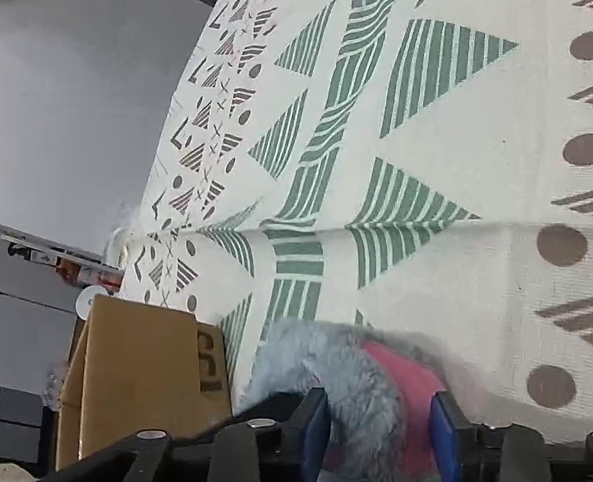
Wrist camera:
Which has more distance from the camera: point (90, 187) or point (275, 461)? When point (275, 461) and point (90, 187) are compared by camera distance, the farther is point (90, 187).
I need the actual distance from point (394, 463) to point (8, 441), not the on-screen one. The distance of point (394, 463) from point (8, 441) is about 3.398 m.
What is the distance between the camera and point (50, 71)? Relative to the camera, point (50, 71) sits at a depth of 1.362 m.
Which one is farther, camera-wise: point (556, 68) or point (8, 441)? For point (556, 68) versus point (8, 441), the deeper object is point (8, 441).
Compute the norm of the vector from point (275, 461) to point (90, 187). The actual distance between point (275, 461) and point (90, 187) is close to 1.512 m.
